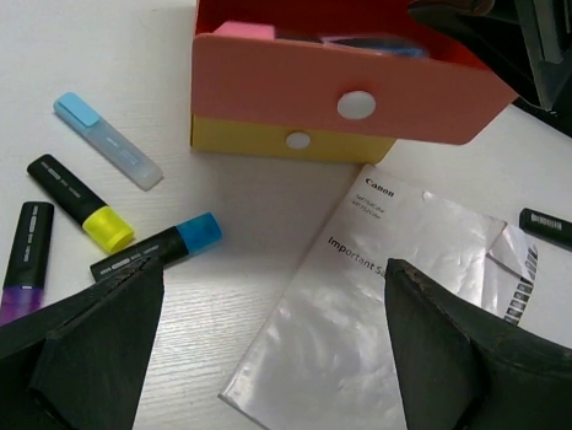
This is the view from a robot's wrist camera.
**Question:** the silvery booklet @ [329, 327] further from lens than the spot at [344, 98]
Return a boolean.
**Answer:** true

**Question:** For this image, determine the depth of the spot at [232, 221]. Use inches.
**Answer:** Estimated at 16.7 inches.

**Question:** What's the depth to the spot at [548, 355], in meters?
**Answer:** I'd say 0.074 meters.

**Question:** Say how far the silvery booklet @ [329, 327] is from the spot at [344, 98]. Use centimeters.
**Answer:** About 20.2 centimeters apart.

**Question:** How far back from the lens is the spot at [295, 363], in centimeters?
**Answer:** It's roughly 37.7 centimeters from the lens.

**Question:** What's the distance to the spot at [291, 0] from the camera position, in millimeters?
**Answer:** Around 322 millimeters.

